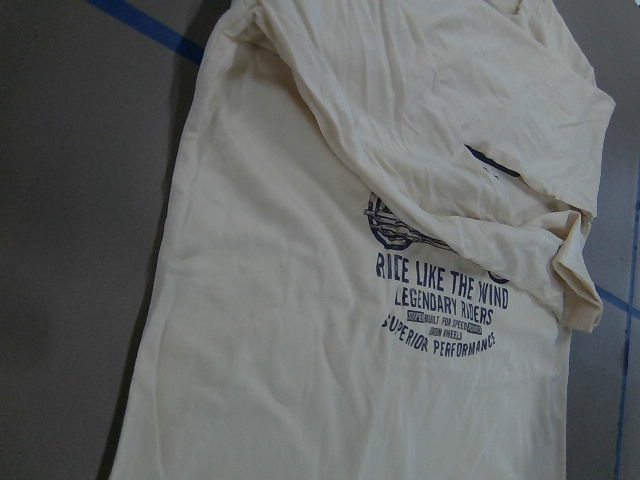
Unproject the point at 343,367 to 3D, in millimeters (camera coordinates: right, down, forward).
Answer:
(14, 74, 277)

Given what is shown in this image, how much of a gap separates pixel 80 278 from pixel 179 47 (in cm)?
12.1

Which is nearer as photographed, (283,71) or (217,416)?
(217,416)

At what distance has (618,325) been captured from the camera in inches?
20.52

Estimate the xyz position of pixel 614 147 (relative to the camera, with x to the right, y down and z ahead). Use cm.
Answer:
(34.3, -11.1, 54.0)

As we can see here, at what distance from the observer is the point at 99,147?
0.21 meters

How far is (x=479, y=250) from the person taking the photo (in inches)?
13.38

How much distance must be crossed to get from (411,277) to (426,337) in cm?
4.4

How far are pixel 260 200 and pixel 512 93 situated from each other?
27.2 centimetres

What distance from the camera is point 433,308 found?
32.9 cm

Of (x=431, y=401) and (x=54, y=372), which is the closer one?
(x=54, y=372)

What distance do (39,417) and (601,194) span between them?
54.9 cm

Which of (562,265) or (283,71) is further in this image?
(562,265)

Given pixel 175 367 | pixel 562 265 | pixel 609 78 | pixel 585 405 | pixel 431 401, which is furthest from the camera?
pixel 609 78

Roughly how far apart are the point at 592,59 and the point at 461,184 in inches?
12.22

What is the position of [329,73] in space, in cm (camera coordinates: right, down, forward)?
(0.5, -10.2, 28.0)

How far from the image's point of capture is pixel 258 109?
0.831 feet

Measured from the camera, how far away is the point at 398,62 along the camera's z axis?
1.056 ft

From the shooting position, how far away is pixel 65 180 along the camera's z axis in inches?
7.80

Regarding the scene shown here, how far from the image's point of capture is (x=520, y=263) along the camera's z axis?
38.1 cm

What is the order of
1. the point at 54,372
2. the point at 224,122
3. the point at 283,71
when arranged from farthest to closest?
1. the point at 283,71
2. the point at 224,122
3. the point at 54,372

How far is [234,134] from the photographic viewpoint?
24.3cm

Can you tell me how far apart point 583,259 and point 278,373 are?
0.38m
